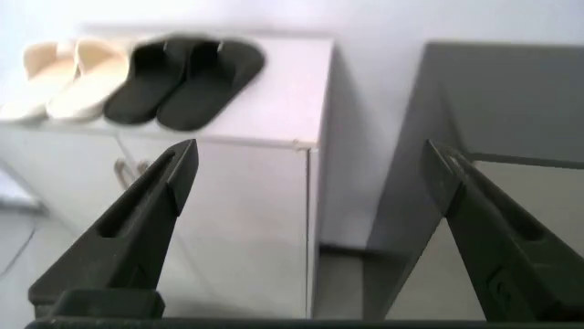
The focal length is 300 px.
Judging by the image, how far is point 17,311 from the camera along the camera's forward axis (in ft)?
3.16

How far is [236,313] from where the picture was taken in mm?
950

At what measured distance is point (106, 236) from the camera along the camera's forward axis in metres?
0.08

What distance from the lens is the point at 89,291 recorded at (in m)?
0.06

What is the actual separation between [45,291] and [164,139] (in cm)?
41.7

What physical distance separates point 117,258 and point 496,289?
9.7 centimetres

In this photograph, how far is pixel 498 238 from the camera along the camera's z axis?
80 mm

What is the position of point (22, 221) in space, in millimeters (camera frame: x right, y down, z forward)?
(-1018, 225, 1128)

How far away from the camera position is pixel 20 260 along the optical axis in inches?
41.42

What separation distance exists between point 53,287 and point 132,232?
1.9 cm

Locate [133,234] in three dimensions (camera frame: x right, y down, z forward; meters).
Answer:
(-0.040, 0.018, 0.076)

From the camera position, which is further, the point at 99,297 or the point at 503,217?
the point at 503,217

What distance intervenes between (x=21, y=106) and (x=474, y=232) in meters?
0.61

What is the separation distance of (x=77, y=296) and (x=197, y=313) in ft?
3.40

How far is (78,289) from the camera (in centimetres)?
6.0

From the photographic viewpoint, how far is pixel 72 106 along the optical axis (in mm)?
444

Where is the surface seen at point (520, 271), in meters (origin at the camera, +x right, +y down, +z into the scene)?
(0.055, 0.026, 0.072)

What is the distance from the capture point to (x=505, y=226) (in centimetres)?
8.0
